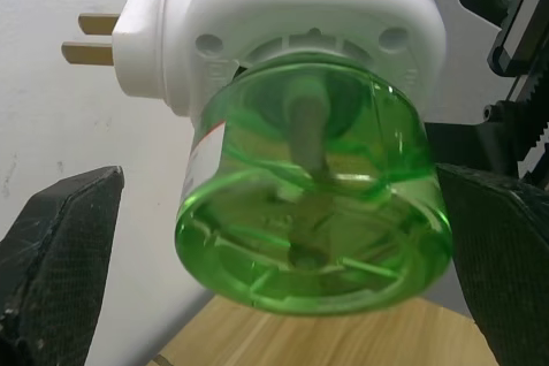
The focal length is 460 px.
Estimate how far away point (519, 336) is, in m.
0.07
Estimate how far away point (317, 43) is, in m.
0.08
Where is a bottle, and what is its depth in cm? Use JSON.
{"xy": [305, 233], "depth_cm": 8.0}
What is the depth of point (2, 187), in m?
0.20
